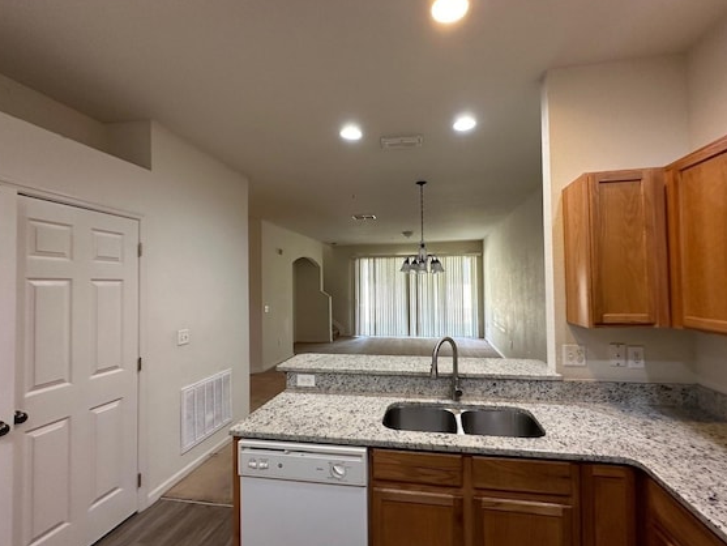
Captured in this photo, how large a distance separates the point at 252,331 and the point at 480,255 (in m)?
6.26

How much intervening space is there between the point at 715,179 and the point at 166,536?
11.4 feet

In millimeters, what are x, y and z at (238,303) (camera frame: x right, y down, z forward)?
(-1345, 337, 3622)

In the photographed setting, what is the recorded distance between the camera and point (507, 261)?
5.99 meters

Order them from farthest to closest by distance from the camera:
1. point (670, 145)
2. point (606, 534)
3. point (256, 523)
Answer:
point (670, 145)
point (256, 523)
point (606, 534)

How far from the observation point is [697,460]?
1.13 m

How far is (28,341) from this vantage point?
5.80ft

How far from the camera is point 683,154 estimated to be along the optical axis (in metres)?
1.72

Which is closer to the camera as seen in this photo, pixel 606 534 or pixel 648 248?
pixel 606 534

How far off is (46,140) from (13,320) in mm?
964

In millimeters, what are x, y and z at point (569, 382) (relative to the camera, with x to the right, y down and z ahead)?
(1177, 619, 1780)

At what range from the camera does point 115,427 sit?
7.24 feet

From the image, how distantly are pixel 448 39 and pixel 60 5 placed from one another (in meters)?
1.77

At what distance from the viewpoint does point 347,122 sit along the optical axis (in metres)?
2.51

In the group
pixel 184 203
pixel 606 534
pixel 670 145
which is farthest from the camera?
pixel 184 203

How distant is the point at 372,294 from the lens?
973cm

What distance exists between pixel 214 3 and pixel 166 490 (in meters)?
3.18

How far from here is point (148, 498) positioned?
7.92 ft

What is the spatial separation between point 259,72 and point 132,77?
0.76 metres

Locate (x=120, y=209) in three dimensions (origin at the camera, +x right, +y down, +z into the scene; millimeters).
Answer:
(-1598, -418, 2262)

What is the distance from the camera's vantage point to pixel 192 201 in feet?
9.64

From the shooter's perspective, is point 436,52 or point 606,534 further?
point 436,52

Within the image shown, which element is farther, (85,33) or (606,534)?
(85,33)
